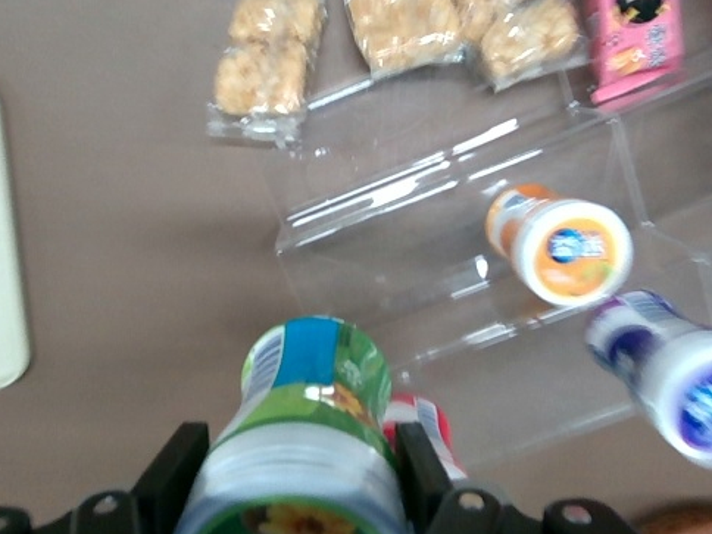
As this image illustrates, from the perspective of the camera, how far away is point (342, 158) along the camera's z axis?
0.440 meters

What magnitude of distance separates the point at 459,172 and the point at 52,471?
1.462ft

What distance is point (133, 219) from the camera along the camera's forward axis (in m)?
0.450

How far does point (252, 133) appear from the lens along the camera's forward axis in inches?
15.58

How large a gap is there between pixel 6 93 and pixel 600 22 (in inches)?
17.06

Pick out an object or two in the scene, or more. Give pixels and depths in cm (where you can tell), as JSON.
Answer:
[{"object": "small green-lidded white gum canister", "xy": [294, 484], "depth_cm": 11.6}, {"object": "clear stepped shelf", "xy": [483, 247]}]

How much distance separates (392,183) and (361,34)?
11.5cm

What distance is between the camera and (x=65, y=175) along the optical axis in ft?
1.444

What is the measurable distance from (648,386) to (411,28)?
265 millimetres

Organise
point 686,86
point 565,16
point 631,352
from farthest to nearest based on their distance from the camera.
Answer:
point 686,86 > point 565,16 > point 631,352

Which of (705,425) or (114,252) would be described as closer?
(705,425)

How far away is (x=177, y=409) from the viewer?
0.495 metres

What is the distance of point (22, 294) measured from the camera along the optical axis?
464 millimetres

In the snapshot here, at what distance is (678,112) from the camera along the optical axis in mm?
437

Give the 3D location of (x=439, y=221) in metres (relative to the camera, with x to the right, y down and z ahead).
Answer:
(0.066, -0.037, 0.455)

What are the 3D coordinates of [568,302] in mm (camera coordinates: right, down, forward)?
(110, 18, 297)

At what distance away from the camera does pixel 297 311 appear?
0.474 meters

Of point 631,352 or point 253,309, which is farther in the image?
point 253,309
